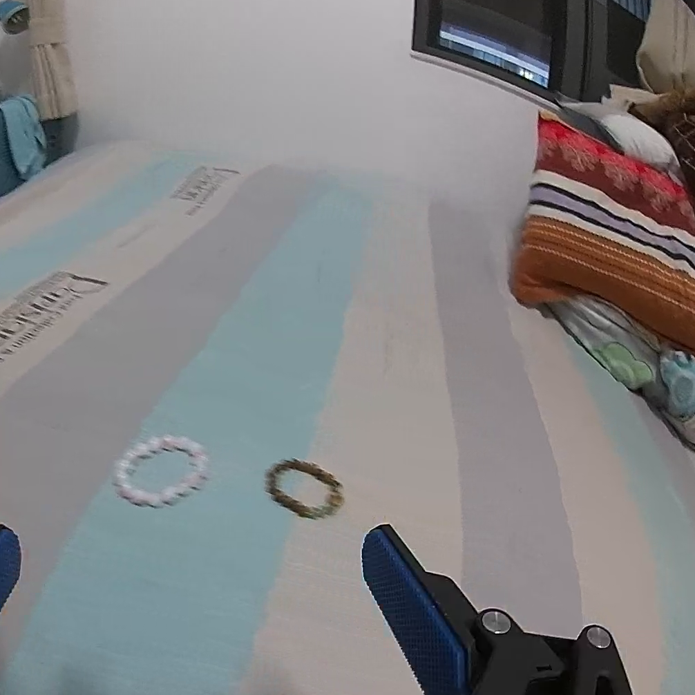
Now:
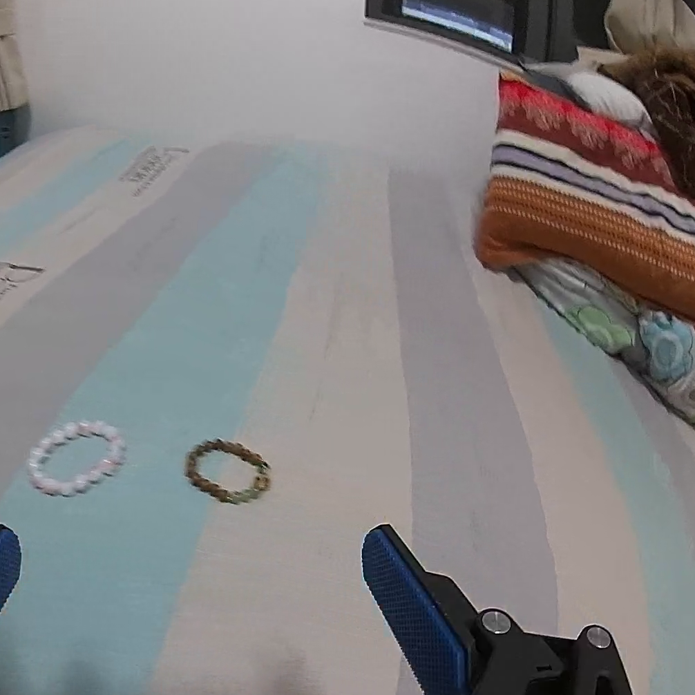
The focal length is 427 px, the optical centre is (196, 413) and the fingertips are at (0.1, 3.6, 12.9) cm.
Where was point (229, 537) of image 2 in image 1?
[310, 550]
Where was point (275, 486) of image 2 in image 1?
[347, 503]
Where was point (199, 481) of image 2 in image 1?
[280, 496]
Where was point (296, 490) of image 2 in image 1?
[366, 508]
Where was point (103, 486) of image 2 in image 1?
[190, 499]
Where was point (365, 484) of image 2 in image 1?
[422, 505]
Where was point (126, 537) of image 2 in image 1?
[216, 547]
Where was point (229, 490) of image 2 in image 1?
[307, 506]
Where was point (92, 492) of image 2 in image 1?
[180, 505]
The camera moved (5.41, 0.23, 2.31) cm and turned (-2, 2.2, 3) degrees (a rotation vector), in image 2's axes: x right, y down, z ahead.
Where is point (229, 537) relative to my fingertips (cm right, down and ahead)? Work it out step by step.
Same point in image 1: (310, 550)
Lens distortion: too large to triangulate
Depth by eye ≈ 27.7 cm
Right of the camera ≈ 2.2 cm
Down from the camera ≈ 8.3 cm
From the fingertips = (right, down, depth) − fingertips = (2.2, 8.3, 27.7) − (0.1, 3.6, 12.9) = (2.1, 4.7, 14.8) cm
Between the fingers? no
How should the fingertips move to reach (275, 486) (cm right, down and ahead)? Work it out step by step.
Same point in image 1: (347, 503)
Lens distortion: too large to triangulate
Depth by eye ≈ 30.6 cm
Right of the camera ≈ 5.8 cm
Down from the camera ≈ 5.3 cm
From the fingertips = (right, down, depth) − fingertips = (5.8, 5.3, 30.6) − (0.1, 3.6, 12.9) = (5.7, 1.7, 17.7) cm
Between the fingers? no
